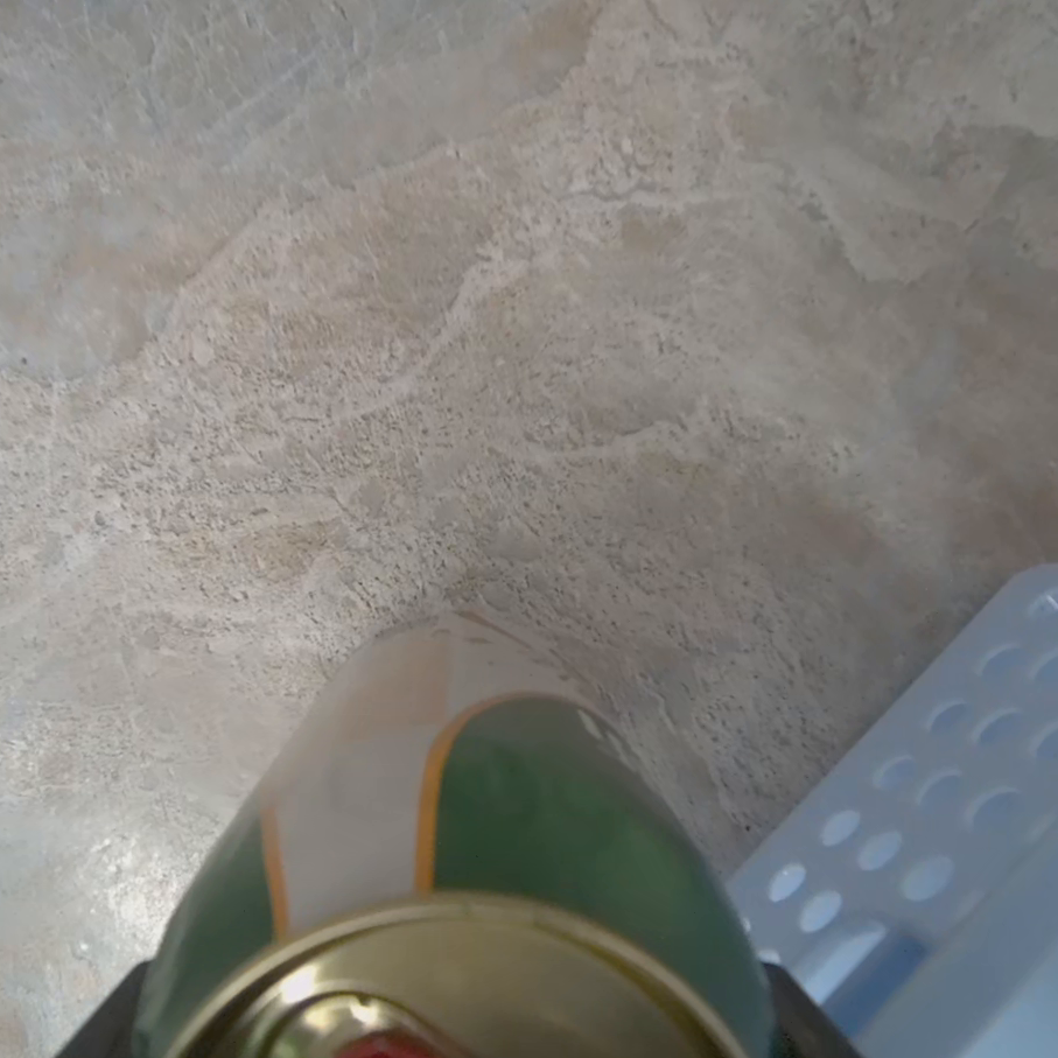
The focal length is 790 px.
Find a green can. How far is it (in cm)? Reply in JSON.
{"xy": [418, 902], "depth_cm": 6.1}
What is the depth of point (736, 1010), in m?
0.068
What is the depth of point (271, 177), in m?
0.184
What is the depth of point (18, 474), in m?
0.183
